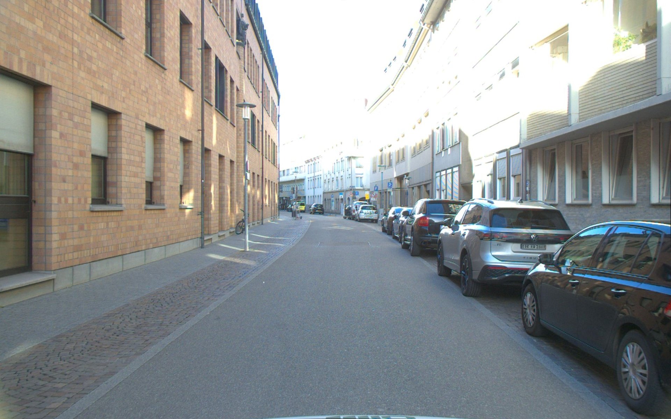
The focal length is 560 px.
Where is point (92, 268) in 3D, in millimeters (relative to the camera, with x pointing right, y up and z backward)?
(-5041, -1210, -11463)

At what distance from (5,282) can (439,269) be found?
8652 mm

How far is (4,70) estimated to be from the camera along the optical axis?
348 inches

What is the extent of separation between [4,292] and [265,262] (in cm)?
706

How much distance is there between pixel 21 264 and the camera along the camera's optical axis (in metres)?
9.98

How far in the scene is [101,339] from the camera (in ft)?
22.1

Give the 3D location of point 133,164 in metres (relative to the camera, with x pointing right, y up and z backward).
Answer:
(-4.99, 0.95, -13.54)

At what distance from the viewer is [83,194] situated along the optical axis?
11.1m

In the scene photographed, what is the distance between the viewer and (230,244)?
69.7 feet

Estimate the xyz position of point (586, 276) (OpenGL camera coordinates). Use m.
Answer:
(2.42, -0.66, -5.57)

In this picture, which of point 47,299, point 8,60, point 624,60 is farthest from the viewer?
point 624,60

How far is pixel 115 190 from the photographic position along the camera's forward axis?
42.7 feet

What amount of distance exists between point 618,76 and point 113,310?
10.2 m

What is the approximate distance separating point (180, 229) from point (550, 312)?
12.4 m

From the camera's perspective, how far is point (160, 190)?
16.0 meters

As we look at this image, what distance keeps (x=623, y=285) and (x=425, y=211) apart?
1155cm

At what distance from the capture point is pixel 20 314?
8.06 m

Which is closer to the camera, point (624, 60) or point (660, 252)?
point (660, 252)

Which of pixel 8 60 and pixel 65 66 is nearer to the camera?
pixel 8 60

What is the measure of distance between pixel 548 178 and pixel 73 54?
39.5ft

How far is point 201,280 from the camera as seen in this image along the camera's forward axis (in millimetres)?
11545

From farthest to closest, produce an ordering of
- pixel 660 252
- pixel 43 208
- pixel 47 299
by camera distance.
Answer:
pixel 43 208, pixel 47 299, pixel 660 252

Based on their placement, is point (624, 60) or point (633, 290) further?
point (624, 60)
